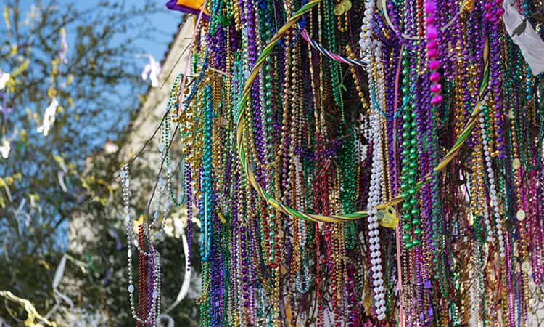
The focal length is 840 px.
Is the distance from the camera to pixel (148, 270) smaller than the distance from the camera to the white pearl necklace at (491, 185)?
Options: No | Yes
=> No
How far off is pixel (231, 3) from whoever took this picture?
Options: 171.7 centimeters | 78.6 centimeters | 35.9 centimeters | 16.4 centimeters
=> 171.7 centimeters
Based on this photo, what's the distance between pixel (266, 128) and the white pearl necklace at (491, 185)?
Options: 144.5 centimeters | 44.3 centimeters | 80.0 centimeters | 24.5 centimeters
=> 44.3 centimeters
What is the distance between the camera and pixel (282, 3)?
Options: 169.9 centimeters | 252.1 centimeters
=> 169.9 centimeters
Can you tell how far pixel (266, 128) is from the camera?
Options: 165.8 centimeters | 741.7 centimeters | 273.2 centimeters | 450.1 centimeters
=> 165.8 centimeters
